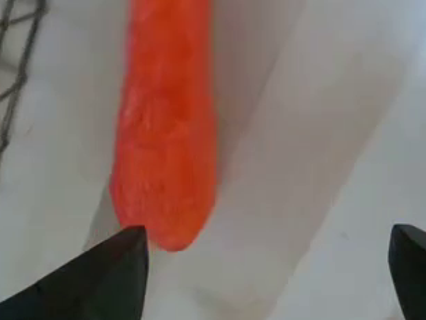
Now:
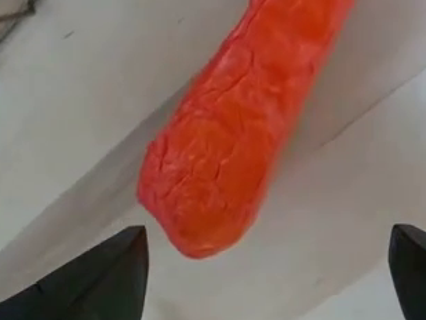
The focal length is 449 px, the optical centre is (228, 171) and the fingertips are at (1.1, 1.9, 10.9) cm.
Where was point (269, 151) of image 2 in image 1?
[190, 150]
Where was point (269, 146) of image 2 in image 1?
[188, 147]
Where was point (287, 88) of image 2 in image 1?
[182, 101]
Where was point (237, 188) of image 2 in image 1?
[181, 189]
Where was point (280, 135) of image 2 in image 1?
[192, 136]
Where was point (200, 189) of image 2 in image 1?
[156, 200]
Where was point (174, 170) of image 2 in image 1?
[133, 195]
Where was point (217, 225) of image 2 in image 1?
[179, 222]
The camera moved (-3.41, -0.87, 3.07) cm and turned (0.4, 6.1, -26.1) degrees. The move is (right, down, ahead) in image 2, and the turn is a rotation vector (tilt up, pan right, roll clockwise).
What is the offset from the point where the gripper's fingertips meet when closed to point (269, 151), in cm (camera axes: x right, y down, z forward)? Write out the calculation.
Match in image 1: (190, 150)
Lens distortion: small
With the camera's turn undone = (190, 150) rotated by (-0.4, -6.1, 26.1) degrees = (156, 127)
Parallax in x = 156 − 269 = -113 px
Pixels from centre = 156 − 228 = -72 px
Depth = (focal length × move right − pixels from centre × move ahead) ÷ parallax = (449 × (-3.41) − (-72) × 3.07) ÷ (-113) = (-1531.09 − (-221.04)) ÷ (-113) = -1310.05 ÷ (-113) = 11.6 cm
Right of the camera = (x − centre x) × depth ÷ focal length = (269 − 228) × 11.6 ÷ 449 = 1.1 cm
Down from the camera = (y − centre y) × depth ÷ focal length = (151 − 171) × 11.6 ÷ 449 = -0.5 cm
From the fingertips = (right, down, depth) − fingertips = (1.1, -0.5, 11.6) − (1.1, 1.9, 10.9) = (0.0, -2.4, 0.7) cm
Between the fingers? no
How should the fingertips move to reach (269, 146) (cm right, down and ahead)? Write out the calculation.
Match in image 1: (188, 147)
Lens distortion: small
With the camera's turn undone = (188, 147) rotated by (-0.4, -6.1, 26.1) degrees = (155, 124)
Parallax in x = 155 − 269 = -114 px
Pixels from centre = 155 − 228 = -73 px
Depth = (focal length × move right − pixels from centre × move ahead) ÷ parallax = (449 × (-3.41) − (-73) × 3.07) ÷ (-114) = (-1531.09 − (-224.11)) ÷ (-114) = -1306.98 ÷ (-114) = 11.5 cm
Right of the camera = (x − centre x) × depth ÷ focal length = (269 − 228) × 11.5 ÷ 449 = 1.1 cm
Down from the camera = (y − centre y) × depth ÷ focal length = (146 − 171) × 11.5 ÷ 449 = -0.6 cm
From the fingertips = (right, down, depth) − fingertips = (1.1, -0.6, 11.5) − (1.1, 1.9, 10.9) = (0.0, -2.5, 0.6) cm
Between the fingers? no
